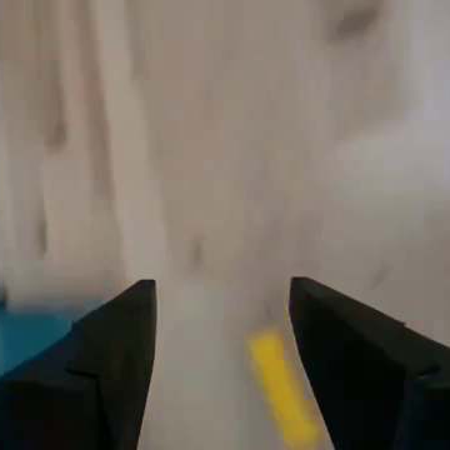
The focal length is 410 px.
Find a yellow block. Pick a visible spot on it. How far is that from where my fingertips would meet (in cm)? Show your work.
Where the fingertips would meet: at (225, 296), depth ≈ 10.9 cm
Yellow block: at (284, 388), depth ≈ 26.8 cm
Ahead = object depth − fingertip depth = 26.8 − 10.9 = 15.9 cm
Right of the fingertips ≈ 5.5 cm
Down from the fingertips ≈ 8.8 cm
Distance = √(ahead² + right² + down²) = √(15.9² + 5.5² + 8.8²) = 19.0 cm
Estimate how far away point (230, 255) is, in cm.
30.3
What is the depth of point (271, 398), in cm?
26.8
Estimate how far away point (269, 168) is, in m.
0.289
